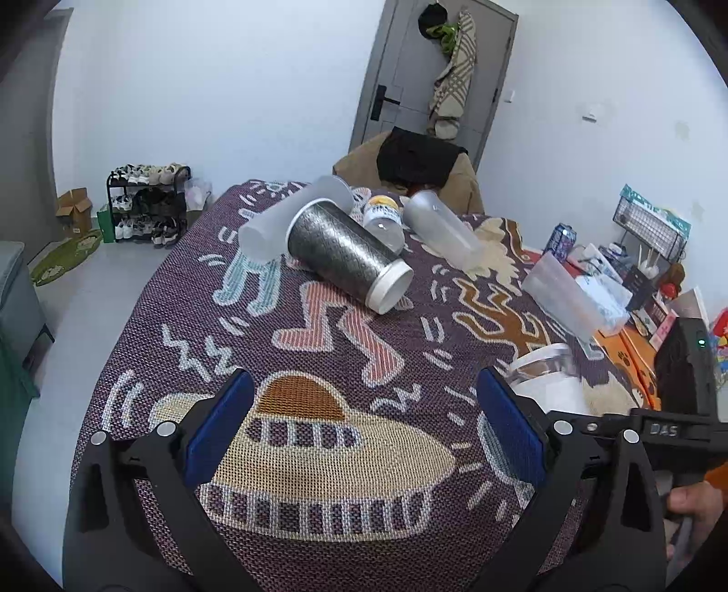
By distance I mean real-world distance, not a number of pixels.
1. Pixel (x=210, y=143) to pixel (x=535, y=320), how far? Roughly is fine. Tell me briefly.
Estimated: 73 inches.
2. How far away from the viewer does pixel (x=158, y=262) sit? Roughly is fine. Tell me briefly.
Roughly 56 inches.
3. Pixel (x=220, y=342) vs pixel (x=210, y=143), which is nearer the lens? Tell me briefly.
Pixel (x=220, y=342), I think.
